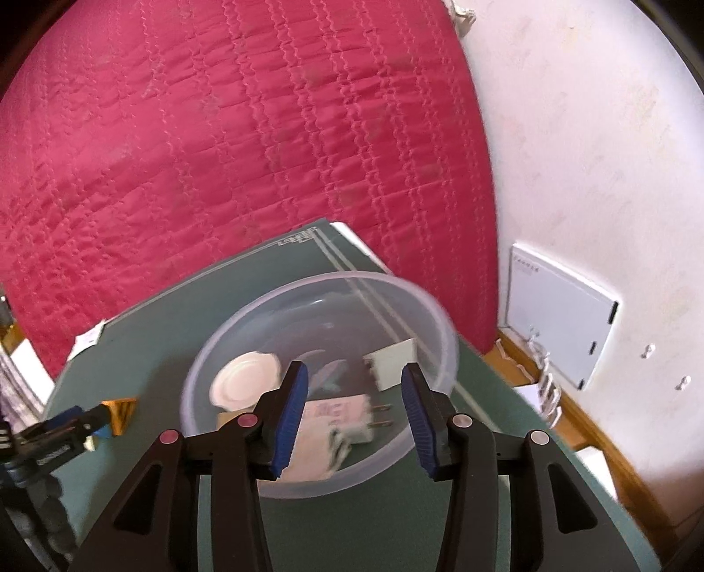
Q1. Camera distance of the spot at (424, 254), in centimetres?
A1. 70.4 centimetres.

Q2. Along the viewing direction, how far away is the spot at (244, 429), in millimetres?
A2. 70 millimetres.

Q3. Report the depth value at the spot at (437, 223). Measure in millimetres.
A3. 677 millimetres.

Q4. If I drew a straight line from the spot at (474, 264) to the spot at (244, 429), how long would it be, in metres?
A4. 0.834 metres.

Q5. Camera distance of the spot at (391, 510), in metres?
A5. 0.120 metres.

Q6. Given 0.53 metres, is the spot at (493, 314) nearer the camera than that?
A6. No.

